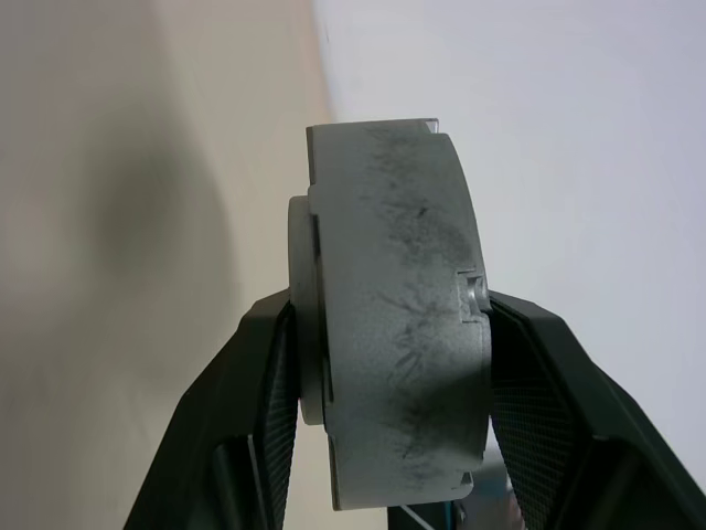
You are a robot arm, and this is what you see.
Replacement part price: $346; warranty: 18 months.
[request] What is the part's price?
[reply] $346
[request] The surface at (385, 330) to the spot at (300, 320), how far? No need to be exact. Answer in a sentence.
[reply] A string stretched from the surface at (385, 330) to the spot at (300, 320) would measure 17 mm.
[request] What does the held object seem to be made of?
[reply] grey metal or hard plastic
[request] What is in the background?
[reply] plain, pale beige and white surfaces
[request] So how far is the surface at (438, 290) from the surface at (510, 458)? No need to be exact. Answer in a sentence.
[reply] The vector from the surface at (438, 290) to the surface at (510, 458) has a length of 35 mm.
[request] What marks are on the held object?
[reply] dark smudges and scuffs
